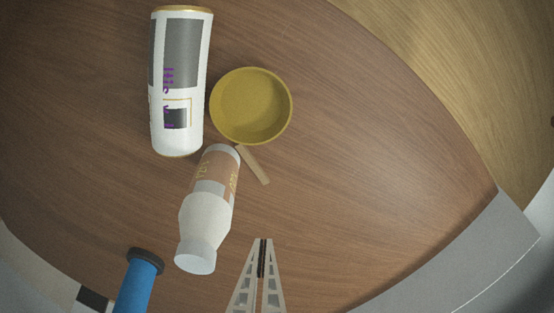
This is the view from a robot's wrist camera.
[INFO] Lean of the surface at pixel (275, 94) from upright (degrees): 90
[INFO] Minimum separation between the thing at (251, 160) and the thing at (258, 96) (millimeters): 10
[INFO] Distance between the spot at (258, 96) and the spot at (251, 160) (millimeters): 74
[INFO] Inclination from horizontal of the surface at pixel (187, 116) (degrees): 44
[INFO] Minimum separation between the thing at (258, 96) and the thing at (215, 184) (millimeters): 18
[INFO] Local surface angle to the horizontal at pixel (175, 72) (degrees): 19
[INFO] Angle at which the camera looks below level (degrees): 58
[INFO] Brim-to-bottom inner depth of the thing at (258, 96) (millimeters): 15
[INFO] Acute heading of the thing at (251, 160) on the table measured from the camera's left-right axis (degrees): 61
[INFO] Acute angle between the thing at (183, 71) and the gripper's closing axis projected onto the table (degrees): 80
